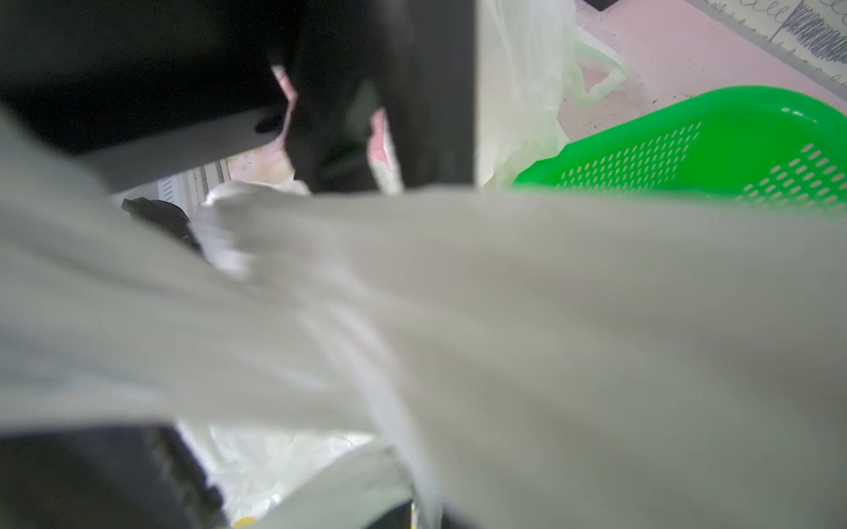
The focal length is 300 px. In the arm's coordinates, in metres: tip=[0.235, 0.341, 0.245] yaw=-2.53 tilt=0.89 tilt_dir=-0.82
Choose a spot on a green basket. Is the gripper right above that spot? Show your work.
Green basket: at (742, 144)
Where the gripper would land: (458, 407)
Error right in the image ≈ 0.272 m
Error up in the image ≈ 0.208 m
Image right, in the arm's axes = (cos(yaw), sin(yaw)) = (cos(-2.53), sin(-2.53)) = (-0.819, -0.574)
Image up, in the arm's axes = (-sin(yaw), cos(yaw)) = (0.574, -0.819)
Move = error right × image right + error up × image up = 0.272 × (-0.819, -0.574) + 0.208 × (0.574, -0.819) = (-0.103, -0.326) m
New position = tip + move = (0.235, 0.341) + (-0.103, -0.326) = (0.132, 0.015) m
Length of the move = √((-0.103)² + (-0.326)²) = 0.342 m
Lined up (within 0.02 m)? 0.342 ≥ 0.02, so no
